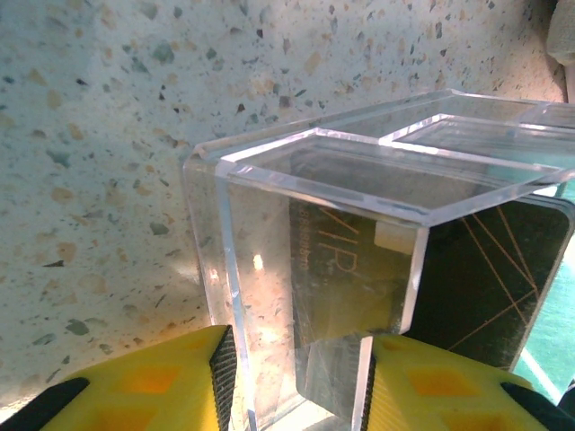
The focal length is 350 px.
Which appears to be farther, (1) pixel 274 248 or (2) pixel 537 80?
(2) pixel 537 80

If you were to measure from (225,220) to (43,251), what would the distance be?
0.118 feet

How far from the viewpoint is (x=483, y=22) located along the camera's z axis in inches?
4.57

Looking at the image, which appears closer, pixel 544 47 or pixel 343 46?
pixel 343 46

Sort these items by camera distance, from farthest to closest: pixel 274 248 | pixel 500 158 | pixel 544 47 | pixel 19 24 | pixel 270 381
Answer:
pixel 544 47 → pixel 270 381 → pixel 274 248 → pixel 500 158 → pixel 19 24

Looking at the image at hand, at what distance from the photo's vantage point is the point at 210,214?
81mm

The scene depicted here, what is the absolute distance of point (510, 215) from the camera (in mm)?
63

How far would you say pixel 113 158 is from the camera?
6.5 cm

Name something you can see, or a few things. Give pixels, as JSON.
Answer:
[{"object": "clear acrylic box", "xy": [270, 233]}]

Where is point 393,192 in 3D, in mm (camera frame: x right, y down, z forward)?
(19, -4, 62)

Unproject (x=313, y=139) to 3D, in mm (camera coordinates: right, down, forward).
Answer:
(6, -18, 85)

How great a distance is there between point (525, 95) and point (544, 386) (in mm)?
121

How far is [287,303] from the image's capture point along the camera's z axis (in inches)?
4.12

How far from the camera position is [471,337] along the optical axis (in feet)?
0.248

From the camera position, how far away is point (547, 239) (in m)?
0.061

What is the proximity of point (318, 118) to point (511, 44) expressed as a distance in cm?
9.7

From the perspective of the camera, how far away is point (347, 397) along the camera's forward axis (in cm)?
10.1

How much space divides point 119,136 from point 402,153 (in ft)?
0.185
